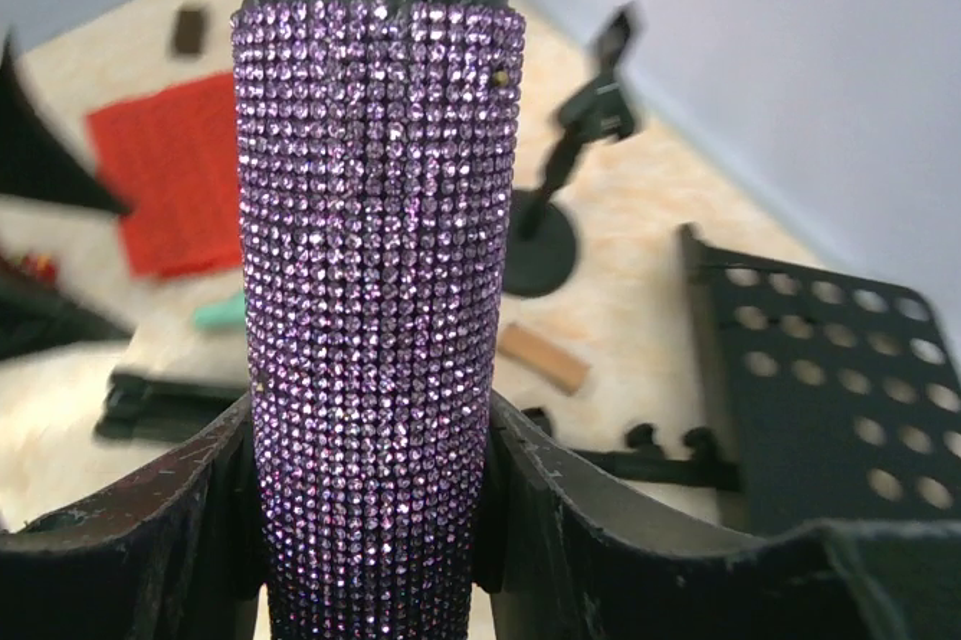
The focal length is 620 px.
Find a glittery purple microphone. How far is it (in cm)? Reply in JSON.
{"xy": [374, 45], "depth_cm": 7.5}
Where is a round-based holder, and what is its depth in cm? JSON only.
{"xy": [540, 252], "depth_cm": 56.2}
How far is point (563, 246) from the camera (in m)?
0.57
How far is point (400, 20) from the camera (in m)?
0.07
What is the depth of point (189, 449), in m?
0.10
